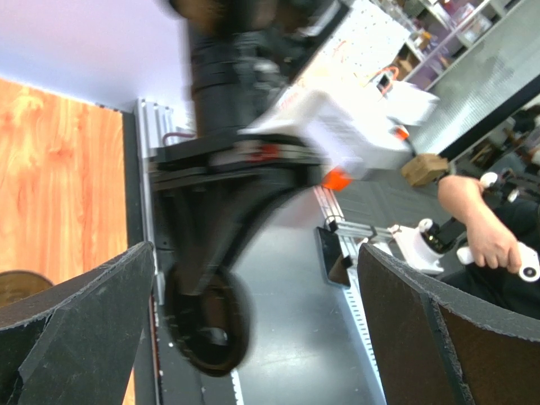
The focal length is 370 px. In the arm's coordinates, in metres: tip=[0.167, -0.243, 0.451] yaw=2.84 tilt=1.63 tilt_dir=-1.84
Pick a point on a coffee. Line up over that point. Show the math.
Coffee: pixel (7, 291)
Spot straight below the gripper: below the image
Error right in the image ~ -0.132 m
Error up in the image ~ 0.136 m
Image right, in the arm's axes = (cos(yaw), sin(yaw)) = (cos(2.84), sin(2.84)) = (-0.955, 0.297)
Image up, in the arm's axes = (-sin(yaw), cos(yaw)) = (-0.297, -0.955)
Move = error right * image right + error up * image up = -0.132 * (-0.955, 0.297) + 0.136 * (-0.297, -0.955) = (0.086, -0.169) m
New position = tip + move = (0.167, -0.243) + (0.086, -0.169) = (0.253, -0.412) m
Length of the move = sqrt(0.086**2 + (-0.169)**2) = 0.190 m
Lined up before moving (within 0.02 m)? 0.190 >= 0.02, so no
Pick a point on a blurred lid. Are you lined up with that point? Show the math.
Blurred lid: pixel (209, 329)
Spot straight below the gripper: below the image
Error right in the image ~ 0.035 m
Error up in the image ~ 0.029 m
Image right, in the arm's axes = (cos(yaw), sin(yaw)) = (cos(2.84), sin(2.84)) = (-0.955, 0.297)
Image up, in the arm's axes = (-sin(yaw), cos(yaw)) = (-0.297, -0.955)
Move = error right * image right + error up * image up = 0.035 * (-0.955, 0.297) + 0.029 * (-0.297, -0.955) = (-0.042, -0.017) m
New position = tip + move = (0.167, -0.243) + (-0.042, -0.017) = (0.125, -0.260) m
Length of the move = sqrt((-0.042)**2 + (-0.017)**2) = 0.045 m
Lined up (within 0.02 m)? 0.045 >= 0.02, so no
